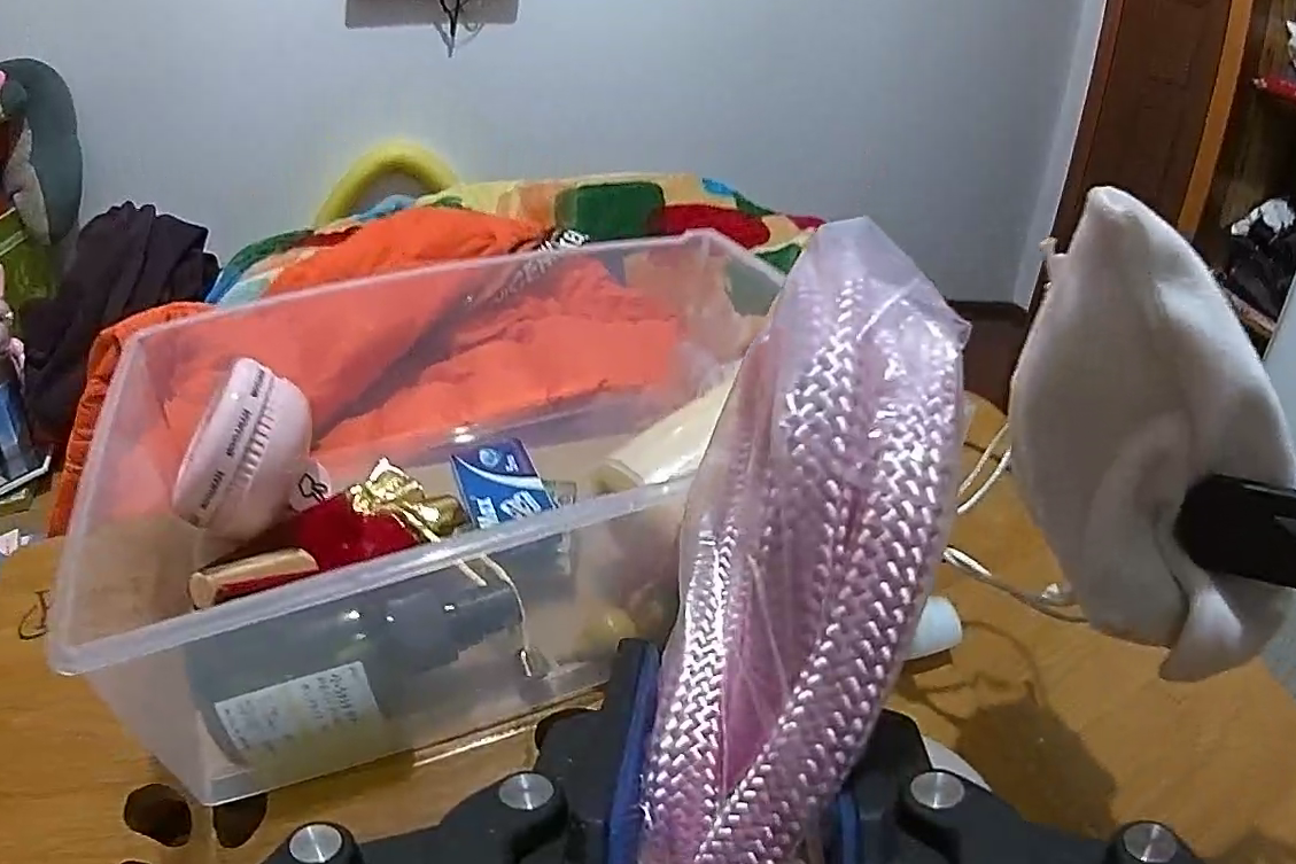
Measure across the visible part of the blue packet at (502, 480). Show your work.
Real span ≈ 2.8 cm
Edge pixels: (456, 494), (535, 471)
Span in pixels = sqrt((535 - 456)^2 + (494 - 471)^2) = 82 px
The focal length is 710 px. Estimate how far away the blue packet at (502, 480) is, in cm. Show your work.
Depth = focal length * real span / span in pixels = 710 * 2.8 / 82 = 24.2 cm
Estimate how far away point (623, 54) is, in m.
1.536
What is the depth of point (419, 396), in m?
0.273
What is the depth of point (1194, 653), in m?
0.120
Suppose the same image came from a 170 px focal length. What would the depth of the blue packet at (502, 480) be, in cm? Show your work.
Depth = focal length * real span / span in pixels = 170 * 2.8 / 82 = 5.8 cm
